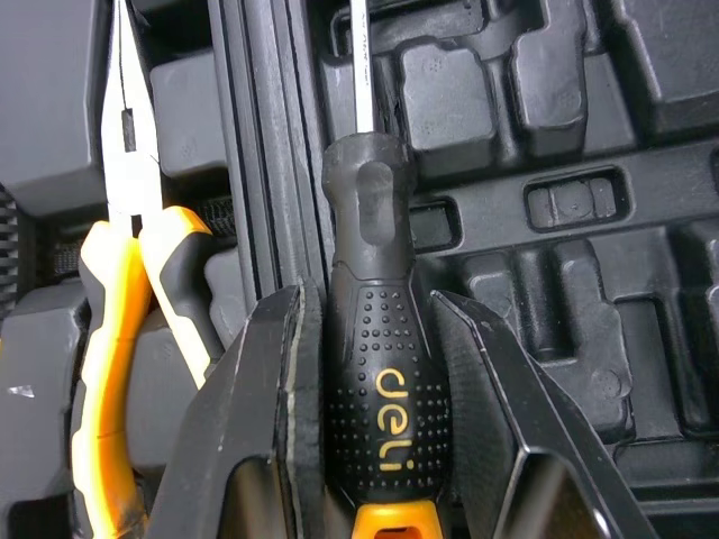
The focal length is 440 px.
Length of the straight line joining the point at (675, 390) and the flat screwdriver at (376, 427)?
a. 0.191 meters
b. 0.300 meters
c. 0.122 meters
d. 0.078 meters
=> d.
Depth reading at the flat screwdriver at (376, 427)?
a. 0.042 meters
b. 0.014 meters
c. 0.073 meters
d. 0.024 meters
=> c.
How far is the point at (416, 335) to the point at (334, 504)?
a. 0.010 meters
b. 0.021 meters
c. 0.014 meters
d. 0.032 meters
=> d.
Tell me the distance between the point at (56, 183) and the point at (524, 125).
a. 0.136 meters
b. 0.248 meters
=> a.
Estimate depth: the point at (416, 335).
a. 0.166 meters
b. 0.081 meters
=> b.
